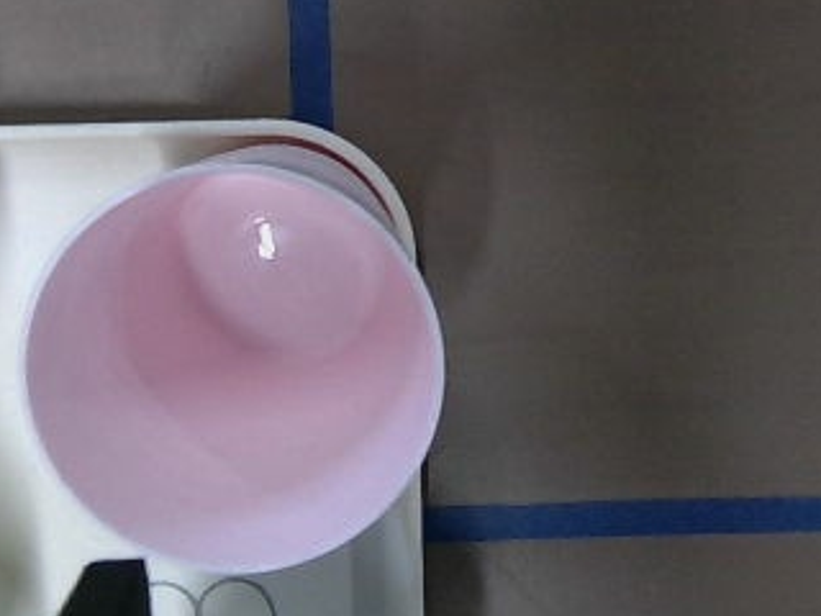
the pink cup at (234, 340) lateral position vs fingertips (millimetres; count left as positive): 63
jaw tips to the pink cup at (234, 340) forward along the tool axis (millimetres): 137
